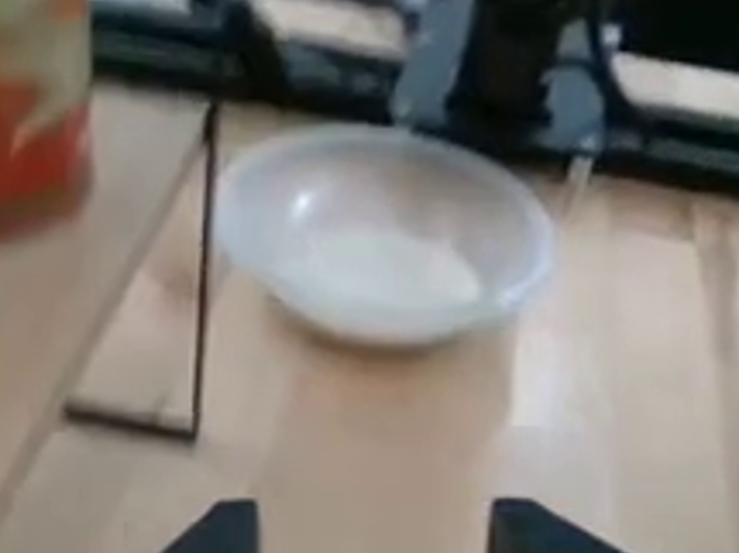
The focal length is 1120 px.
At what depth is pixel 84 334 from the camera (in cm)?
26.1

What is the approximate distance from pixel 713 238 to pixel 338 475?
0.302 meters

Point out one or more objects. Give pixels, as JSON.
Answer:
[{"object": "round clear dish", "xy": [383, 238]}]

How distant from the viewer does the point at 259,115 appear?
0.689 metres

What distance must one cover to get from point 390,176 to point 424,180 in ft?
0.058

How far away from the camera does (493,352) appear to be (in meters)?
0.526

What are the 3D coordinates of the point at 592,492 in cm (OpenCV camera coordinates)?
(9.0, 8.8, 45.5)

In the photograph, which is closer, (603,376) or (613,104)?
(603,376)

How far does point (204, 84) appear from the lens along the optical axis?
70.4 centimetres

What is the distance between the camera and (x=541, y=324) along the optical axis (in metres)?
0.551

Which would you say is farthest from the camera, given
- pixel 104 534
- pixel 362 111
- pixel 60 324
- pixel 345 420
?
pixel 362 111

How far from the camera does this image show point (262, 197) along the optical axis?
1.787 ft

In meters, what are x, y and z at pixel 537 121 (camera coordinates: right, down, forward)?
(0.099, -0.091, 0.684)

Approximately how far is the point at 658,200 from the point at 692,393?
18.0cm

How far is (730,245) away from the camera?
2.105 feet

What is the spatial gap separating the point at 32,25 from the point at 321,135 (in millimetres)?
318

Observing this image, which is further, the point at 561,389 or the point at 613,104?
the point at 613,104

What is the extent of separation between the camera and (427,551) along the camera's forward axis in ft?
1.363
